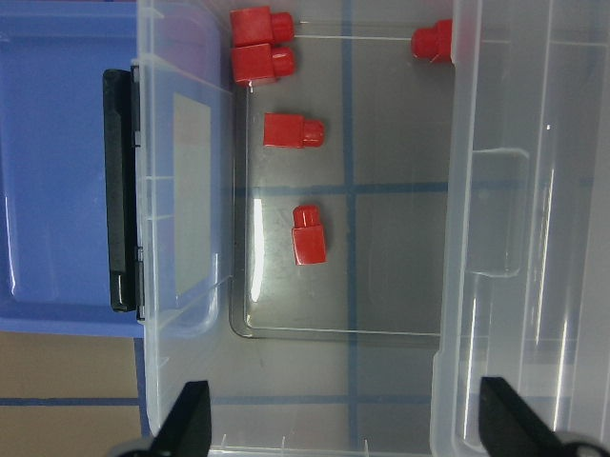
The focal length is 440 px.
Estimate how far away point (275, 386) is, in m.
0.496
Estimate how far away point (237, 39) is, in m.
0.409
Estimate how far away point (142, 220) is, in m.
0.305
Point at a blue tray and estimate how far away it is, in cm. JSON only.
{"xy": [58, 47], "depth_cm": 44.8}
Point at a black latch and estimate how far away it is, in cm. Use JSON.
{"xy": [121, 85], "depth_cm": 30.8}
